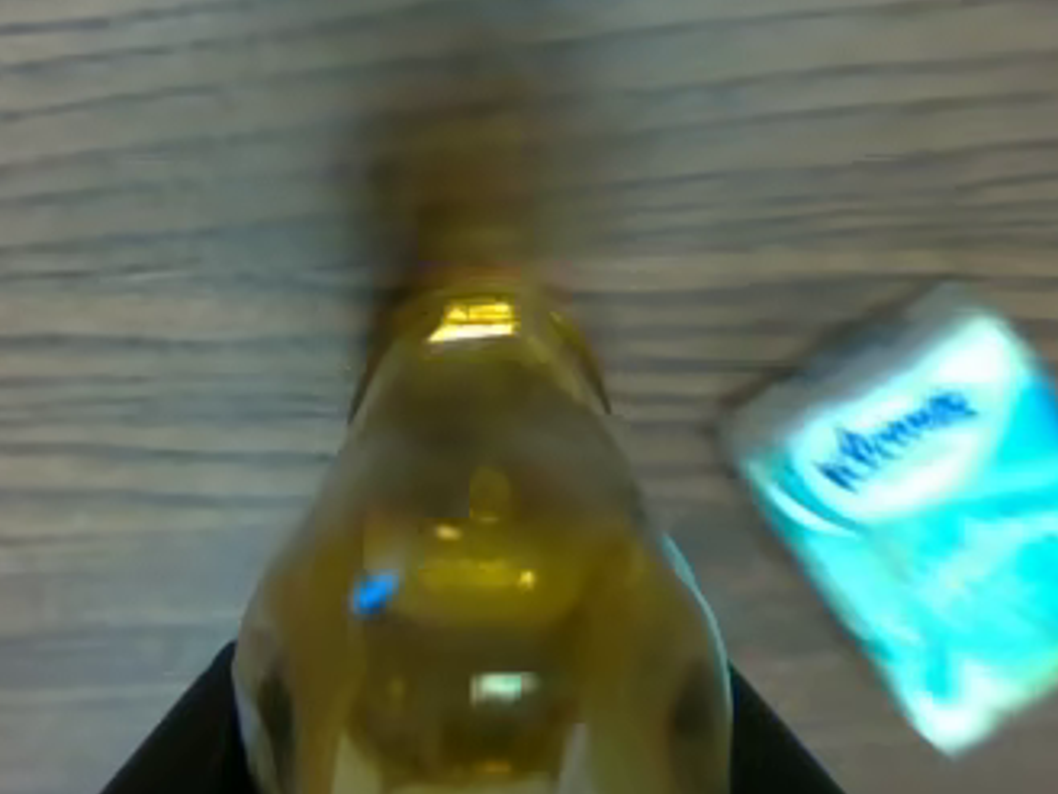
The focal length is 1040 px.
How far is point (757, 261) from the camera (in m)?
0.199
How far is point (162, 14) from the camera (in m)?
0.181
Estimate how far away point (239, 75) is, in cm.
18.4
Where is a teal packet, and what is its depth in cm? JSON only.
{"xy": [911, 454], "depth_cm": 18.1}
